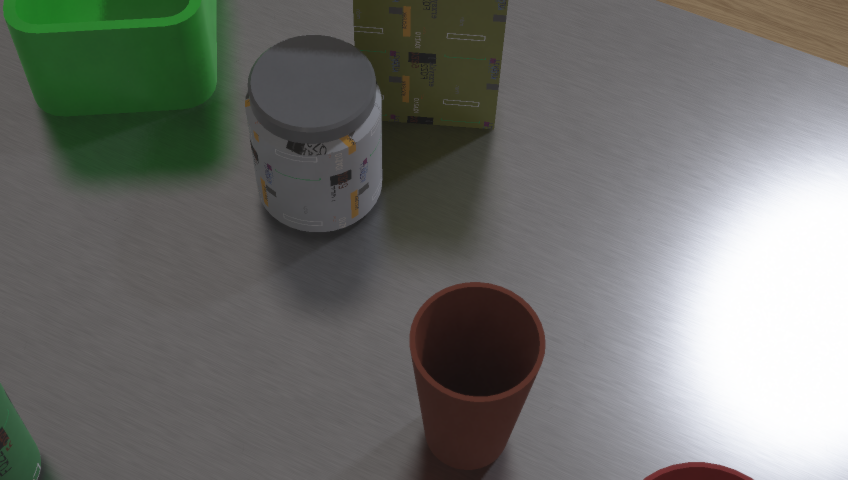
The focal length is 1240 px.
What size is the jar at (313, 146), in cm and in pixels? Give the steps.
Real span ≈ 12.8 cm
Edge pixels: (313, 35), (313, 231)
Span in pixels = 231 - 35 = 196 px
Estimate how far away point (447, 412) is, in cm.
65.4
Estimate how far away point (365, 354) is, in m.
0.771
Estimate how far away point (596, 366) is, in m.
0.769
